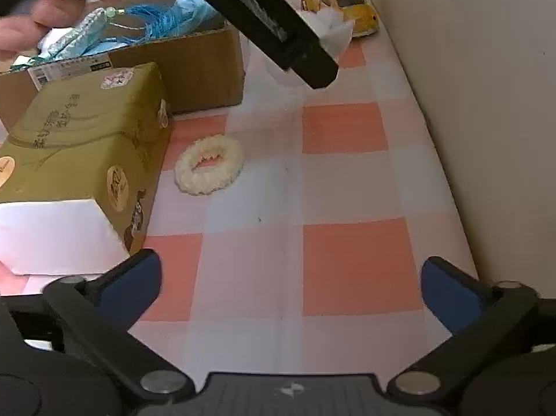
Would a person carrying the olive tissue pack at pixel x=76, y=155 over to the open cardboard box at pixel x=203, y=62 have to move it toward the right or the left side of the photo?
Right
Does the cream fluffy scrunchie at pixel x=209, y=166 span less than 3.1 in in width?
Yep
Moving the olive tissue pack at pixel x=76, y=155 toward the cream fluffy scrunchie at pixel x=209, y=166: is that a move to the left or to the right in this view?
Right
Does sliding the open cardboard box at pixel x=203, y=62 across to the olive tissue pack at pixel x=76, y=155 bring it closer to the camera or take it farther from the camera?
Closer
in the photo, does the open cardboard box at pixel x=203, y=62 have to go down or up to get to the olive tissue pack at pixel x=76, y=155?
Down
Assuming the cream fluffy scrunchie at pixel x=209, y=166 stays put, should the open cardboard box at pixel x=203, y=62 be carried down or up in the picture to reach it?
Down
